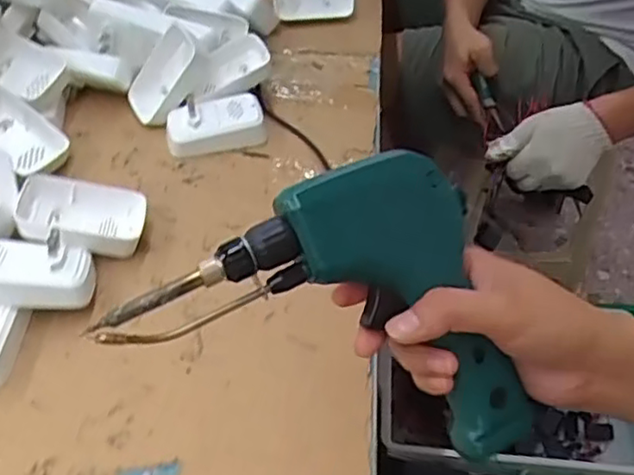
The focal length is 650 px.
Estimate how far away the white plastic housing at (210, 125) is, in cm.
62.5
